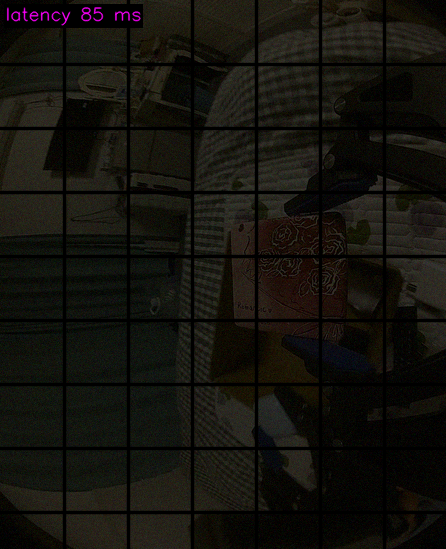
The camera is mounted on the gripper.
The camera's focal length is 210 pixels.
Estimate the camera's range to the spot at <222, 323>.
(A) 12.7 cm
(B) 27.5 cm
(B) 27.5 cm
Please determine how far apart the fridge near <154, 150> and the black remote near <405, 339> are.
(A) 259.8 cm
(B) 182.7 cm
(B) 182.7 cm
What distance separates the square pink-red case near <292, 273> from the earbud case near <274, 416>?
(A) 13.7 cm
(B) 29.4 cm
(A) 13.7 cm
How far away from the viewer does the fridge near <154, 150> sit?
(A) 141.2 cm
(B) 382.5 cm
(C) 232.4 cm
(A) 141.2 cm
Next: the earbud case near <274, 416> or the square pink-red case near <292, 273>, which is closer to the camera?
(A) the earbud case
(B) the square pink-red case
(B) the square pink-red case
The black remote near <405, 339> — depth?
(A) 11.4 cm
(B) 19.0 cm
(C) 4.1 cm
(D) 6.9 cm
(B) 19.0 cm
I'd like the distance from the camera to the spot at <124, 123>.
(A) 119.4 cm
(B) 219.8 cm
(A) 119.4 cm
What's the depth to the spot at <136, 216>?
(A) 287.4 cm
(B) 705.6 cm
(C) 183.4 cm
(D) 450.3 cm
(C) 183.4 cm
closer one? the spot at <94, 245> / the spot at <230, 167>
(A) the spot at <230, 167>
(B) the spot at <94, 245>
(A) the spot at <230, 167>
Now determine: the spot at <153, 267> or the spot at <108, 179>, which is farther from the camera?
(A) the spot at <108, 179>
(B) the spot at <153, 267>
(B) the spot at <153, 267>
